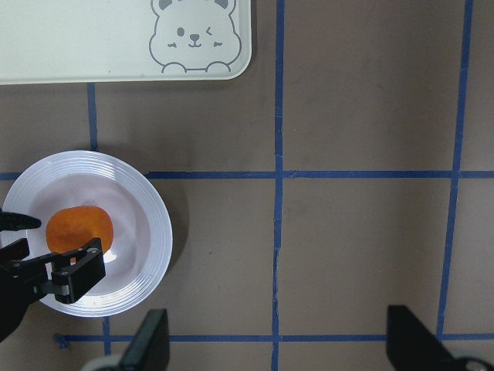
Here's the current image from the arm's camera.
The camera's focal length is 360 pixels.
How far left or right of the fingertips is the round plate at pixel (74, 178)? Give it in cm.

left 23.8

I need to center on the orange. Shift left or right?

left

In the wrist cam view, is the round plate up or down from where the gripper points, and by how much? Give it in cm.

up 4.0

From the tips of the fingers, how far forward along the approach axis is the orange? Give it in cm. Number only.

27.5

